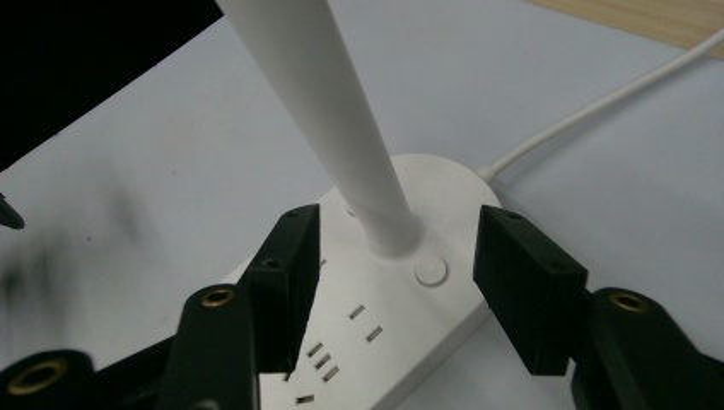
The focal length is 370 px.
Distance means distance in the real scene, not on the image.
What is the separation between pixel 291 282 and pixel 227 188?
224 millimetres

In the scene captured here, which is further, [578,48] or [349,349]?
[578,48]

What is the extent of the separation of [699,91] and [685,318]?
0.423 ft

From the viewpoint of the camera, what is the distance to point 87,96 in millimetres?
478

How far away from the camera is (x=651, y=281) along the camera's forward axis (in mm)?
163

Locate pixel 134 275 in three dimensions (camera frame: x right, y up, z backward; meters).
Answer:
(-0.161, -0.050, -0.261)

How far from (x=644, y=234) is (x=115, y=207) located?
36.4cm

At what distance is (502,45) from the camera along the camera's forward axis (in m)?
0.265

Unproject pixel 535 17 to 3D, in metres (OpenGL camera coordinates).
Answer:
(0.126, 0.136, -0.268)

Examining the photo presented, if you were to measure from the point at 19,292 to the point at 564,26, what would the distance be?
0.452m

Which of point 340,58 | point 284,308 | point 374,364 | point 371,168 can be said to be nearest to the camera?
point 284,308

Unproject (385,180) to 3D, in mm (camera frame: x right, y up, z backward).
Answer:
(8, 9, -131)

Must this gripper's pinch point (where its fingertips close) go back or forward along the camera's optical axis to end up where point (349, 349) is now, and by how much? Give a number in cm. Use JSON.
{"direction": "forward", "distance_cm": 4.5}

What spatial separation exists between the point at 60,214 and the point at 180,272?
0.166 meters

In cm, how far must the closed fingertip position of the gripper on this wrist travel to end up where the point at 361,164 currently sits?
2.2

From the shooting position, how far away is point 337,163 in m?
0.117

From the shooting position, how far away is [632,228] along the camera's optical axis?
0.579 ft

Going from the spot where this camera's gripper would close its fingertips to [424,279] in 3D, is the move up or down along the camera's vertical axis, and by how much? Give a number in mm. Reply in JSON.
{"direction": "down", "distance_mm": 26}

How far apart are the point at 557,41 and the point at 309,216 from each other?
9.45 inches

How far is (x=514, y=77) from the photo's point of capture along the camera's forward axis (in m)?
0.246

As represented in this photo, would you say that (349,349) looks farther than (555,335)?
Yes

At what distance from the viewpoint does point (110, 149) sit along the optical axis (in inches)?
13.95

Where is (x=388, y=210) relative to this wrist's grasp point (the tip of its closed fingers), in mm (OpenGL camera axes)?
(2, 4, -31)

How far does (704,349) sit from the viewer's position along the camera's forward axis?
0.479ft

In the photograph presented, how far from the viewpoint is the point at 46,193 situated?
1.143 ft

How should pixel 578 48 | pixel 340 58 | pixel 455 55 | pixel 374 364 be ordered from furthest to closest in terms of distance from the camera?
pixel 455 55 → pixel 578 48 → pixel 374 364 → pixel 340 58

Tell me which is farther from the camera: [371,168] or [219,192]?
[219,192]
